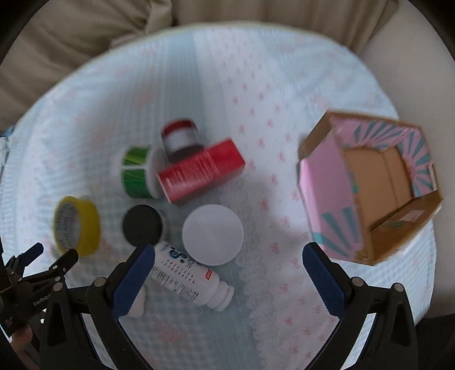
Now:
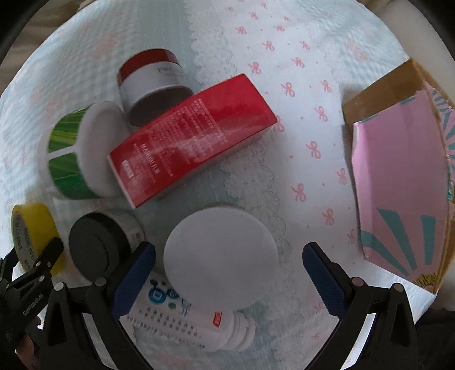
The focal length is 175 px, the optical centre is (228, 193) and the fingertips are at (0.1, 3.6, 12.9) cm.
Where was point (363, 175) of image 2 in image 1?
[309, 193]
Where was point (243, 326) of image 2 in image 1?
[225, 288]
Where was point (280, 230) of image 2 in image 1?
[252, 228]
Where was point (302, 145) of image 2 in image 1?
[266, 177]
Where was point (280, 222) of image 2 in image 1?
[252, 223]
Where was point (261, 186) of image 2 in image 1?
[240, 200]
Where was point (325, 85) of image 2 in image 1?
[287, 137]
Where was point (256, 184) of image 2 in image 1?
[237, 199]
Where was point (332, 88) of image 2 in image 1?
[292, 138]
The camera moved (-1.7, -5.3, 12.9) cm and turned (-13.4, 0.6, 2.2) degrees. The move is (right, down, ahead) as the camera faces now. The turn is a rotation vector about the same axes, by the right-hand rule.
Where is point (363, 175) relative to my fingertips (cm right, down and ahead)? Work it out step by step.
In image 1: (309, 193)
Lens distortion: too large to triangulate
Depth ≈ 16.7 cm
Right of the camera ≈ 16.7 cm
Down from the camera ≈ -2.2 cm
From the fingertips = (right, down, depth) − fingertips = (16.7, -2.2, 16.7) − (0.1, 3.6, 12.9) = (16.6, -5.8, 3.8) cm
Between the fingers? no
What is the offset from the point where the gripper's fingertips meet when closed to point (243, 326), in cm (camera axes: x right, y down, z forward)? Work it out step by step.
In image 1: (225, 288)
Lens distortion: too large to triangulate
Depth ≈ 13.7 cm
Right of the camera ≈ 1.5 cm
Down from the camera ≈ 13.3 cm
From the fingertips = (right, down, depth) − fingertips = (1.5, 13.3, 13.7) − (0.1, 3.6, 12.9) = (1.4, 9.7, 0.8) cm
Between the fingers? no
